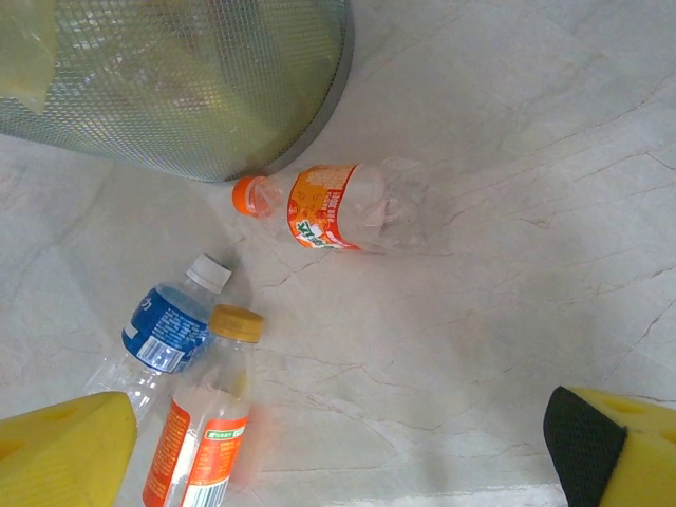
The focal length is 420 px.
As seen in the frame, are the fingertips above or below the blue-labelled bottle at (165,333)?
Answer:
In the frame, the fingertips are below the blue-labelled bottle at (165,333).
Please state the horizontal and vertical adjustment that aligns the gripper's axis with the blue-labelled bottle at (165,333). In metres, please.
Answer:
Shift 0.126 m left and 0.114 m down.
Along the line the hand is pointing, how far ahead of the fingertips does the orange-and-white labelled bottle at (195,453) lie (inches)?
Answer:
5.0 in more.
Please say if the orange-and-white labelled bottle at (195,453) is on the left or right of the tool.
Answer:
Hmm, left.
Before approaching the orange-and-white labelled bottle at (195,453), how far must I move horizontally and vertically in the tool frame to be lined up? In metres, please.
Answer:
It's 0.098 m left and 0.178 m down.
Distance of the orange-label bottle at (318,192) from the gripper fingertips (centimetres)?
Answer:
Approximately 18.0 cm.
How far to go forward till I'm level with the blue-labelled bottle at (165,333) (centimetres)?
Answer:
Still 18.0 cm.
